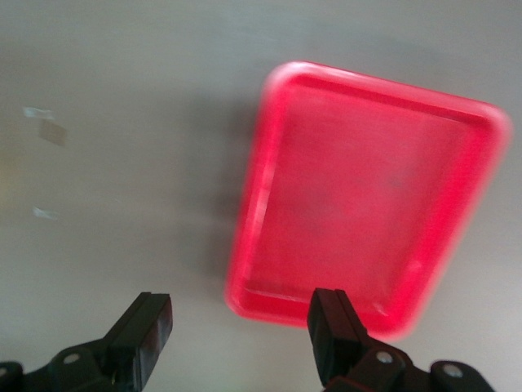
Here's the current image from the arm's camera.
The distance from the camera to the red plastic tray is fifteen inches.
